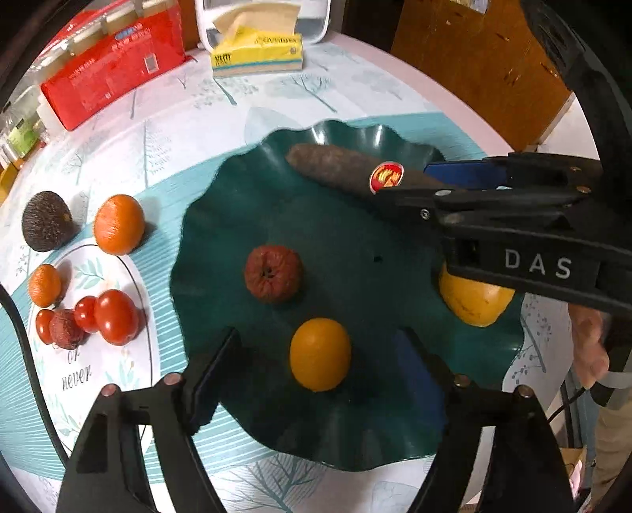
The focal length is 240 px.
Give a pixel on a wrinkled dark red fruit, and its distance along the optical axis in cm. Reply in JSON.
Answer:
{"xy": [273, 273], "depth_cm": 11.9}

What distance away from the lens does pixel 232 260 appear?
0.141 meters

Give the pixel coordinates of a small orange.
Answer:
(44,285)

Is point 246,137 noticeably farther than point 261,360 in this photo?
Yes

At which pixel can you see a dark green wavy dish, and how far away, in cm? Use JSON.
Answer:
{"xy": [355, 221], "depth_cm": 16.4}

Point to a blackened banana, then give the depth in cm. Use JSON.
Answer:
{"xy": [347, 169], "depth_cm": 14.8}

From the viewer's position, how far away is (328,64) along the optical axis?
29.2cm

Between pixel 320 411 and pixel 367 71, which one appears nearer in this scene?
pixel 320 411

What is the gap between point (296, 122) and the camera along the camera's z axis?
8.47 inches

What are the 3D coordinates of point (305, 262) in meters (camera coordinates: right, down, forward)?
(-0.006, -0.003, 0.150)

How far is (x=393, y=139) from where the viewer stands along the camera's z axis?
17.9 centimetres

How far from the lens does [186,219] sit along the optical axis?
0.131m

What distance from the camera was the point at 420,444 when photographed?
0.095 m

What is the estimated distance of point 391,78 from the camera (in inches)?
11.51

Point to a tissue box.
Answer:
(256, 55)

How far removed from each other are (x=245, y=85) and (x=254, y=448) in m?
0.380

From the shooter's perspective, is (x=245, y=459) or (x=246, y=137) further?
(x=246, y=137)

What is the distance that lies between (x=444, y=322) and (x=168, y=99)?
41.6cm

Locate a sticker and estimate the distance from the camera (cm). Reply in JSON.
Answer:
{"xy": [386, 177], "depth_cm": 13.9}

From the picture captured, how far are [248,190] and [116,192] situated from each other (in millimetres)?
151

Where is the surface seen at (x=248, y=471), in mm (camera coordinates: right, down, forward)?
(-40, 122, 103)

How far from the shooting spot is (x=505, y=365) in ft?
0.372
